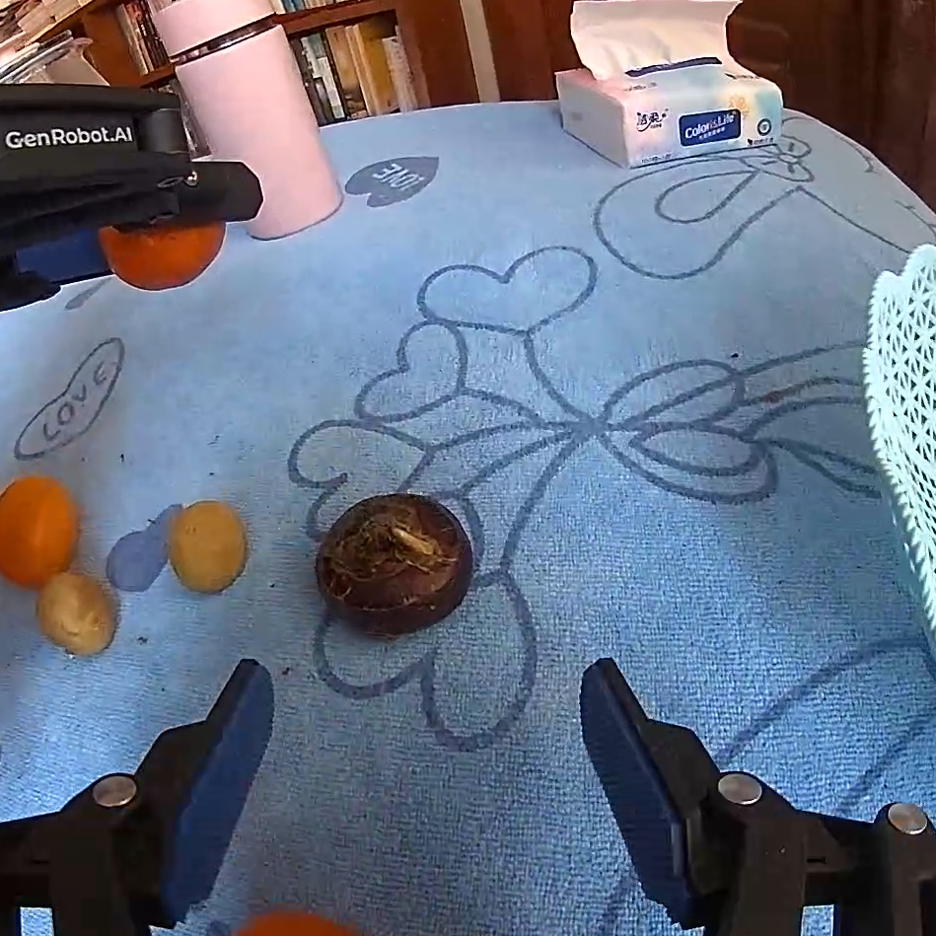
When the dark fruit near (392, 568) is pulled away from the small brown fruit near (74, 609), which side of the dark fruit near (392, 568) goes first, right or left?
right
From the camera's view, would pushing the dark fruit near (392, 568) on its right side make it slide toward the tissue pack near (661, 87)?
no
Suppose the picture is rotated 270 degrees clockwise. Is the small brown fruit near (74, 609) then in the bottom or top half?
bottom
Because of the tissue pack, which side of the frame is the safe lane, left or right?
left
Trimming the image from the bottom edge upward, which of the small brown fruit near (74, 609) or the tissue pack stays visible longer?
the tissue pack
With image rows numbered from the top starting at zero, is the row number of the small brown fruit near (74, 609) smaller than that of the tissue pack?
no
